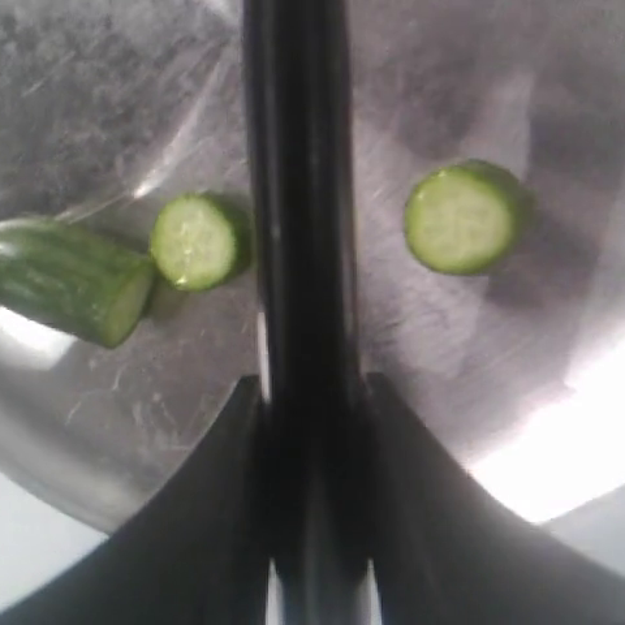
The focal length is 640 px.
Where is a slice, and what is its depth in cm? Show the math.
Position in the image: (466, 211)
Edge pixels: (437, 270), (490, 164)
Size in pixels = √((490 − 437)² + (270 − 164)²) = 119 px
Physical size ≈ 2.5 cm
Distance from the camera = focal length × physical size / size in pixels = 640 × 2.5 / 119 = 13.4 cm
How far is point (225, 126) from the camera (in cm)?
15.8
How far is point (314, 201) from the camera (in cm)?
9.8
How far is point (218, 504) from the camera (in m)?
0.079
